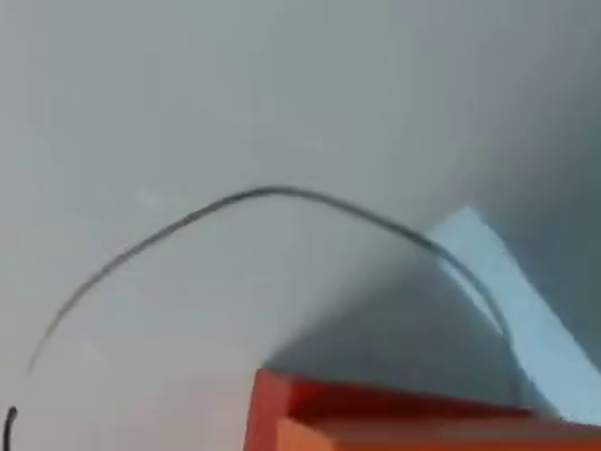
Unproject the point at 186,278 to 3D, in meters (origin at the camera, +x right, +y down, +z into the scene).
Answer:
(-0.027, 0.013, 0.260)

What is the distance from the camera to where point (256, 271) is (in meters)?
0.26

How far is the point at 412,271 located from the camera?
0.27 meters

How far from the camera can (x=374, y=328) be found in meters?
0.27

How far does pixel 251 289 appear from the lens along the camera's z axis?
262mm

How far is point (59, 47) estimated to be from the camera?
254 mm

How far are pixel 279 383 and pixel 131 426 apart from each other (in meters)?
0.05

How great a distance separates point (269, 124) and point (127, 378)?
6.9 cm

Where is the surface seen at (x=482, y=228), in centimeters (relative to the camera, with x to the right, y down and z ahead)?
(4.4, 0.1, 27.3)

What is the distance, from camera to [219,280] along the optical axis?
26.1 centimetres

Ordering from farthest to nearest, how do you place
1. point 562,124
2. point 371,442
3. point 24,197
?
1. point 562,124
2. point 24,197
3. point 371,442

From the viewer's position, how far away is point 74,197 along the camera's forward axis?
0.26 meters

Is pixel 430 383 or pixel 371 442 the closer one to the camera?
pixel 371 442

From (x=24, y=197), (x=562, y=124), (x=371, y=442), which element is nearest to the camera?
(x=371, y=442)

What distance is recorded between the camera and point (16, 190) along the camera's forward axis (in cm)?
25.3

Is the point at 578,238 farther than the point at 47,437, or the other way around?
the point at 578,238

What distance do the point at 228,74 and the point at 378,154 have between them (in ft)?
0.14

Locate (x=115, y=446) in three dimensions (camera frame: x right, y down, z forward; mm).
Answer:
(-44, 52, 257)

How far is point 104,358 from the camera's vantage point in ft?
0.84

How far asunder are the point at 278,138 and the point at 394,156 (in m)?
0.03

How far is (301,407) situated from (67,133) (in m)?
0.09

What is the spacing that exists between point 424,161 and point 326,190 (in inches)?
1.00
